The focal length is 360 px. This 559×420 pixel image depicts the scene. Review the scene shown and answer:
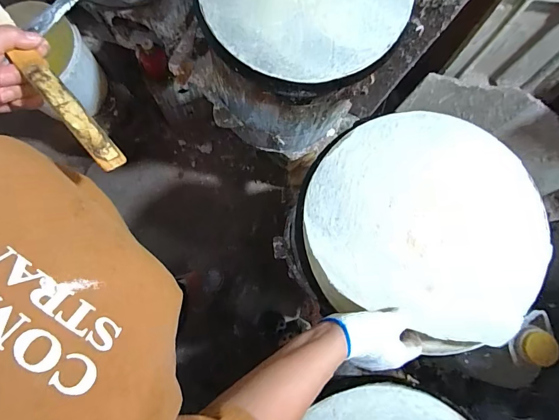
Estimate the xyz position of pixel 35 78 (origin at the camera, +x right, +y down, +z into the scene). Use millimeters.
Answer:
(-234, -126, 322)

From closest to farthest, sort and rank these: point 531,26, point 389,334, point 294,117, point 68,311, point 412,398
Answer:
point 68,311
point 389,334
point 412,398
point 294,117
point 531,26

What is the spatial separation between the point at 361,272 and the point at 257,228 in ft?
2.487

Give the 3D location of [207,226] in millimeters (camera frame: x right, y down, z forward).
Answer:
(-256, 58, 1252)

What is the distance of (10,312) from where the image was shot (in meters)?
0.195

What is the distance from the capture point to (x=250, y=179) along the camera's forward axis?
1.347 m

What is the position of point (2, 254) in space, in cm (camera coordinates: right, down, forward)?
(-17.9, 2.8, 21.5)

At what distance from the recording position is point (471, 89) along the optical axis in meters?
0.992

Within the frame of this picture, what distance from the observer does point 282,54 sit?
0.593 metres

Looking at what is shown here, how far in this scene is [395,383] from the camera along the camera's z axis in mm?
537

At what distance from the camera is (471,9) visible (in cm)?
83.8

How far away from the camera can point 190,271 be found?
1.213 metres

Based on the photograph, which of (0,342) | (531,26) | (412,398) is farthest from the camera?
(531,26)

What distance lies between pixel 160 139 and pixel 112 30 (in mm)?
451

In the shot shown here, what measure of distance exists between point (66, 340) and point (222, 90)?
0.689m

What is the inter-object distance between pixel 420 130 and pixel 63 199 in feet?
1.681

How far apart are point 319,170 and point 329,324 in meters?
0.239

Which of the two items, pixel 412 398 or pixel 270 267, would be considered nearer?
pixel 412 398

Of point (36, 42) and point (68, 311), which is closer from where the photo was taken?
point (68, 311)

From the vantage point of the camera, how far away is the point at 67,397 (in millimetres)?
189

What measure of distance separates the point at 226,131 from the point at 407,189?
0.857m

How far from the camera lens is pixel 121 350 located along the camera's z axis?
240mm

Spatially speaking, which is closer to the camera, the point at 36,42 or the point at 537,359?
the point at 36,42
